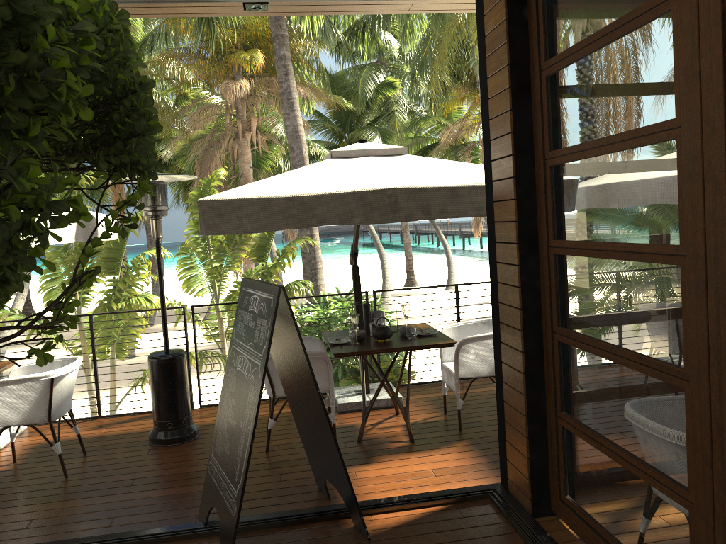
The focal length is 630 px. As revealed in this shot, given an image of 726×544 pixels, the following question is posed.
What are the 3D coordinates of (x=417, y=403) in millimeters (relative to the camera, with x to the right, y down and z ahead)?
(500, 1306, 5719)

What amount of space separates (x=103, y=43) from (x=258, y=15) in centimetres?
296

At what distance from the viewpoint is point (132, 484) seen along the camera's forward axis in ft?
14.0

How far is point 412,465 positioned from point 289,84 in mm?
9191

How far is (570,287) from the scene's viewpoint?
3095mm

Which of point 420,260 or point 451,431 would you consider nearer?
point 451,431

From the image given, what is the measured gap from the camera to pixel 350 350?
181 inches

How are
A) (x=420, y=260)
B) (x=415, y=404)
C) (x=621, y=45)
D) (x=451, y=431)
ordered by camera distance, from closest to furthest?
(x=621, y=45) → (x=451, y=431) → (x=415, y=404) → (x=420, y=260)

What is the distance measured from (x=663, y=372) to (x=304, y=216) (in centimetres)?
215

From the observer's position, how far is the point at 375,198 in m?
3.84

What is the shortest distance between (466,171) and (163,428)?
10.2 ft

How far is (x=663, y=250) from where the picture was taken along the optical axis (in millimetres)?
2325

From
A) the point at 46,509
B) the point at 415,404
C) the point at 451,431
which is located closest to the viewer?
the point at 46,509

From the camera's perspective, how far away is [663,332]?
93.7 inches

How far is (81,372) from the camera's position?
17756 millimetres

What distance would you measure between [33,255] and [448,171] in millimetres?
3674

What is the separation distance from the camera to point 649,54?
2.35 meters

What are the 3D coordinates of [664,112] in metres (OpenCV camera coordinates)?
(1.09, -0.53, 2.28)

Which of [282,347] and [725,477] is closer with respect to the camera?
[725,477]

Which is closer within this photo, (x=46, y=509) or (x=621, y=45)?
(x=621, y=45)

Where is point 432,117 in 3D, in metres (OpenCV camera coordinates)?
(3.56, -7.25, 32.03)

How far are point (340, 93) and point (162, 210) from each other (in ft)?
91.2

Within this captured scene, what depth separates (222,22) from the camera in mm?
13724
